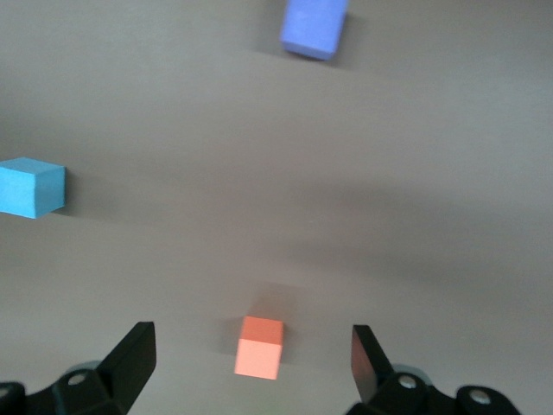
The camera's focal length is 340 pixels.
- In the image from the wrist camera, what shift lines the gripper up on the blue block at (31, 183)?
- Left by 29.9 cm / up by 6.1 cm
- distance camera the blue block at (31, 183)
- 41.8 cm
